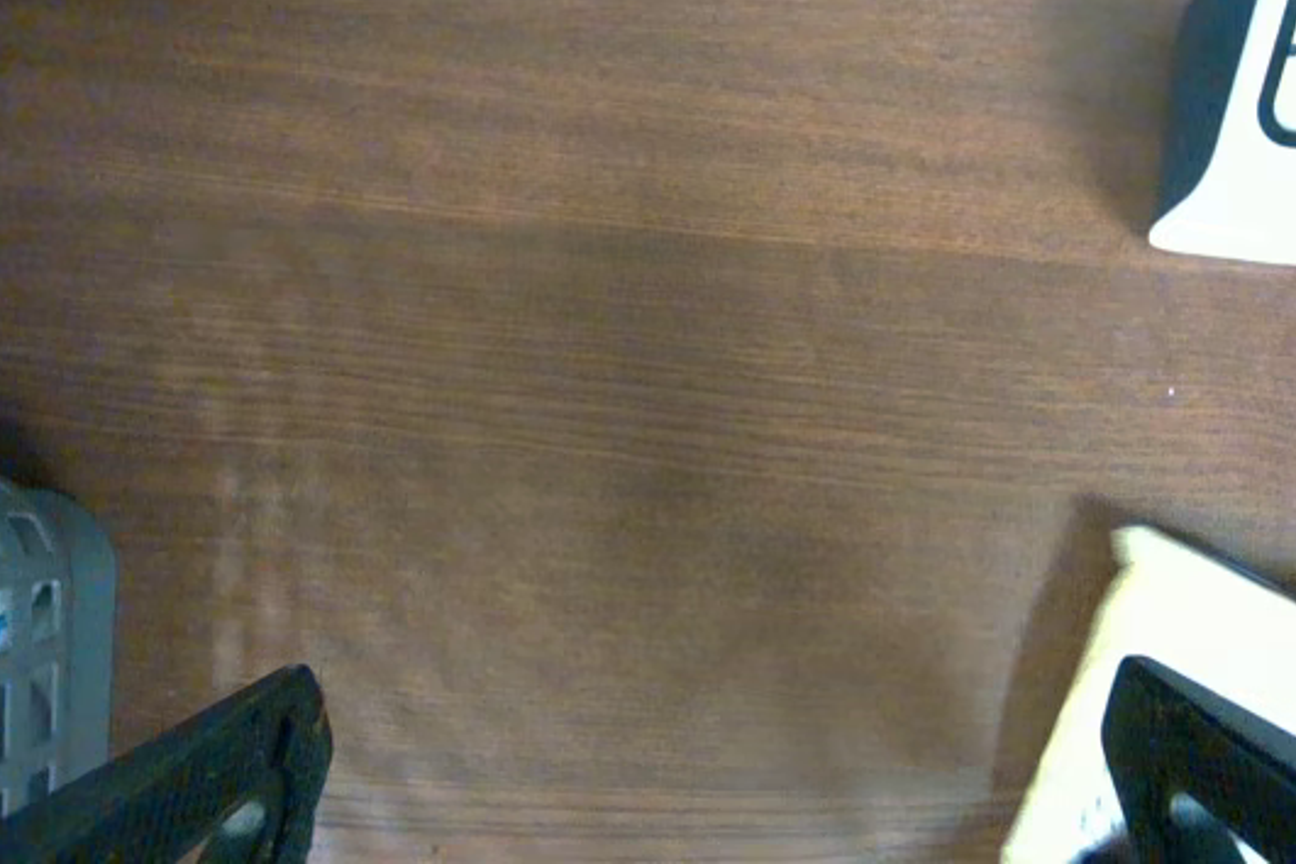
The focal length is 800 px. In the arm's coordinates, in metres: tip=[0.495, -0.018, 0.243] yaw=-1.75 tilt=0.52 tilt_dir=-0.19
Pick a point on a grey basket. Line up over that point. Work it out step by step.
Grey basket: at (28, 572)
Where the gripper would land: (713, 543)
Offset right in the picture ~ -0.252 m
Offset up in the picture ~ -0.009 m
Picture right, in the arm's axes = (cos(yaw), sin(yaw)) = (cos(-1.75), sin(-1.75)) = (-0.178, -0.984)
Picture up, in the arm's axes = (-sin(yaw), cos(yaw)) = (0.984, -0.178)
Move = offset right * picture right + offset up * picture up = -0.252 * (-0.178, -0.984) + (-0.009) * (0.984, -0.178) = (0.036, 0.250) m
Goal = tip + move = (0.495, -0.018) + (0.036, 0.250) = (0.531, 0.232) m
Length of the move = sqrt(0.036**2 + 0.250**2) = 0.253 m
Lined up already (within 0.02 m)? 0.253 >= 0.02, so no
